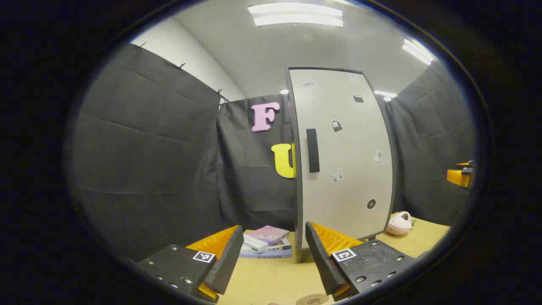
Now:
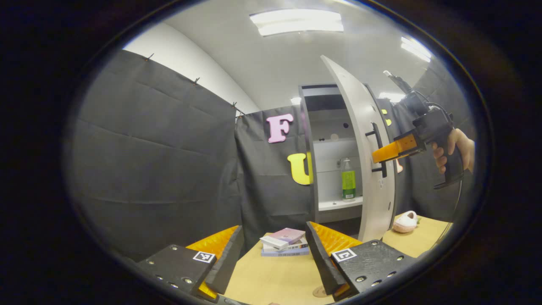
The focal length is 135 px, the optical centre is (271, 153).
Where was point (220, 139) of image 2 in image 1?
[200, 126]
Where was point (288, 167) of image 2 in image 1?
[271, 158]
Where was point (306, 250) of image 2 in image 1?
[289, 252]
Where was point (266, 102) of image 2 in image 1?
[253, 89]
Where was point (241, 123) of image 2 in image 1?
[225, 110]
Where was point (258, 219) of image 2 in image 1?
[238, 215]
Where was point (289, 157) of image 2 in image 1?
[273, 148]
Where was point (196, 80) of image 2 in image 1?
[181, 66]
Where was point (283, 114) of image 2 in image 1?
[270, 102]
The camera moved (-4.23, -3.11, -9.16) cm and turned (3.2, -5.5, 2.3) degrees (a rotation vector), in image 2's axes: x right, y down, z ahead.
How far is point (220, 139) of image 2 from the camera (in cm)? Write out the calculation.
Match in image 1: (200, 126)
Lens distortion: too large to triangulate
Estimated depth ≈ 121.5 cm
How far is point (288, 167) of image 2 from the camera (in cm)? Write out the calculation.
Match in image 1: (271, 158)
Lens distortion: small
With the camera's turn undone = (271, 158) rotated by (-3.2, 5.5, -2.3) degrees = (284, 165)
Shift in x = 284 - 288 = -4 px, too small to triangulate
Estimated depth ≈ 119.9 cm
